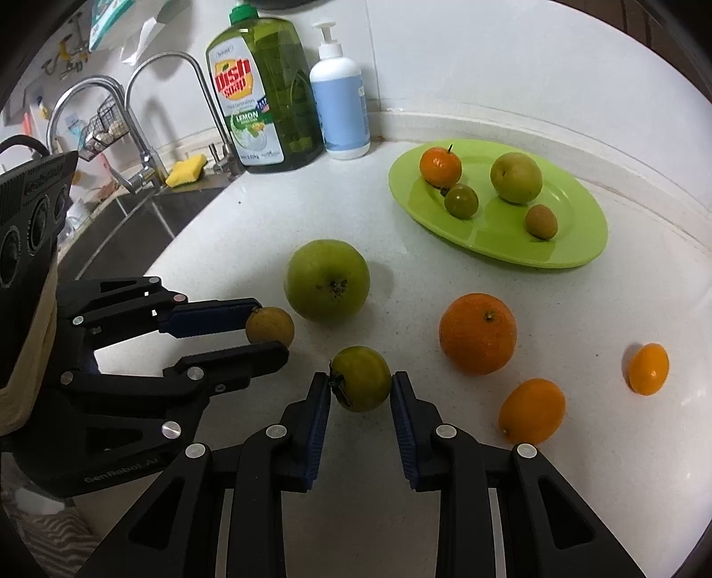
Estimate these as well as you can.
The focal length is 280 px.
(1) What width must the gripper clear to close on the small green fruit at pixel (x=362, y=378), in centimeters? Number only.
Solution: 2.5
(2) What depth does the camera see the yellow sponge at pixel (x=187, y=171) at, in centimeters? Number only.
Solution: 40.5
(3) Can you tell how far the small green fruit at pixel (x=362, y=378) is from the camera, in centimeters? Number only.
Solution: 10.7
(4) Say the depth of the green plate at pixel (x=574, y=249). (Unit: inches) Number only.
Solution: 6.3
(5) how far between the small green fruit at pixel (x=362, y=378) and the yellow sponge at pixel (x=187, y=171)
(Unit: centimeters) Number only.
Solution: 52.9
